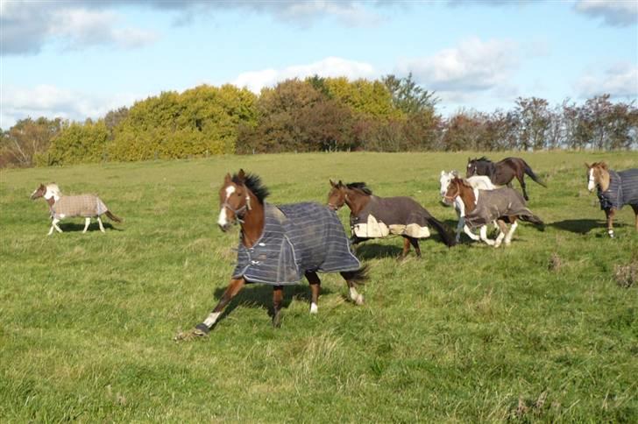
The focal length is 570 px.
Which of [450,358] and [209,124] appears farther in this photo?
[209,124]

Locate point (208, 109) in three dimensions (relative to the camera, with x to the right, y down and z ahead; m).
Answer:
(-13.58, -12.51, 70.06)

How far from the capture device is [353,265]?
9305 millimetres

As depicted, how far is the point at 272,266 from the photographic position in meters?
8.15

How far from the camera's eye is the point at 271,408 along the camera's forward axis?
5.62 metres

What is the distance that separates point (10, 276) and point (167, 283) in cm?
339

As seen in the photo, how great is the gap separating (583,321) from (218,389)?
5.00m

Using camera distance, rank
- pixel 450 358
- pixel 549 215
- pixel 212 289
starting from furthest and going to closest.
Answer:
pixel 549 215
pixel 212 289
pixel 450 358

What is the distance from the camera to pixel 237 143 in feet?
226

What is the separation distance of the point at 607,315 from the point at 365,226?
5.29 metres

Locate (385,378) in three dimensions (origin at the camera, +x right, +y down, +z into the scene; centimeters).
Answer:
(73, 185, 634)

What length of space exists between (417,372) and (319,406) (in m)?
1.35

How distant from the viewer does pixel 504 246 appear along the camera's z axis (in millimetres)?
13664

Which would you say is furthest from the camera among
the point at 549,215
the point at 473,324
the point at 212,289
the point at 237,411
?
the point at 549,215

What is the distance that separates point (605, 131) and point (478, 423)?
49.3 m

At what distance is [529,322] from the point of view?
25.8 ft

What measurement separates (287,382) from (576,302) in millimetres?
4961

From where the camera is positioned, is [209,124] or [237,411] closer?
[237,411]

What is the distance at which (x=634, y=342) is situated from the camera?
7020 mm

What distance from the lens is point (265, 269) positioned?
26.6ft

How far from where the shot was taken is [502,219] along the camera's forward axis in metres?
14.5

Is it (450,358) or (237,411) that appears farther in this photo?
(450,358)

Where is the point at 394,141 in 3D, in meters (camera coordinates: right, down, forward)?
(8.21, -7.64, 61.94)
